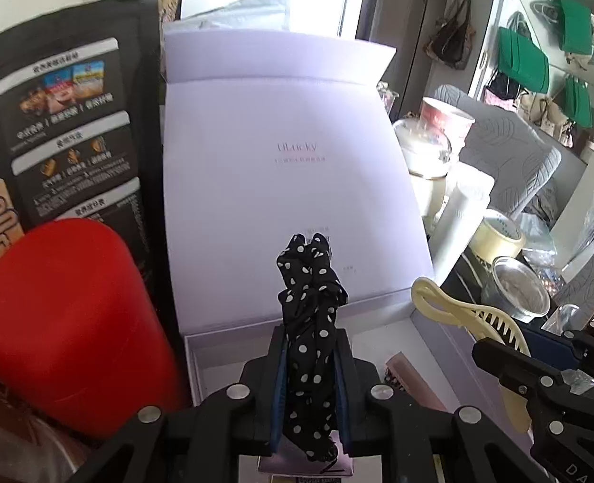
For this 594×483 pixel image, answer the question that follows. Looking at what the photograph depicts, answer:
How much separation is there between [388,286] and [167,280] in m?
0.196

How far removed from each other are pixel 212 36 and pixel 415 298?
25.2 centimetres

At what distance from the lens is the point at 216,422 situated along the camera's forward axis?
0.205ft

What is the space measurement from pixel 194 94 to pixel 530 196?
1.962ft

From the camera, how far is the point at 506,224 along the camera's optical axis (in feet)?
1.310

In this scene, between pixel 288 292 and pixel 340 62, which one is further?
pixel 340 62

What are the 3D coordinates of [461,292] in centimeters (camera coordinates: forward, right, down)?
(32.7, 21.2, 6.3)

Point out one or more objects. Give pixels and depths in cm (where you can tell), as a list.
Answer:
- open lilac box (289, 176): 23.1 cm
- black polka-dot hair tie (310, 314)
- black food pouch (47, 129)
- red canister (66, 343): 8.0 cm

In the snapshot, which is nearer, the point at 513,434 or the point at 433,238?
the point at 513,434

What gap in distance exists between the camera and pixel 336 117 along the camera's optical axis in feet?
0.857

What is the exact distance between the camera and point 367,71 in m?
0.271

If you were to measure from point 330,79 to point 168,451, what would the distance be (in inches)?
12.61

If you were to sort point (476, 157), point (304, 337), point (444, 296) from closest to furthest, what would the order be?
1. point (304, 337)
2. point (444, 296)
3. point (476, 157)

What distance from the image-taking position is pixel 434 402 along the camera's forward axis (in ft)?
0.573

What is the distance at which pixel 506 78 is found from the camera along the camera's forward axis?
125.0cm

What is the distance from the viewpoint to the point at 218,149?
221 millimetres

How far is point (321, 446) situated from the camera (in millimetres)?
90

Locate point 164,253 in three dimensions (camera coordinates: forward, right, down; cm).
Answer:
(23.4, -11.4, 0.9)
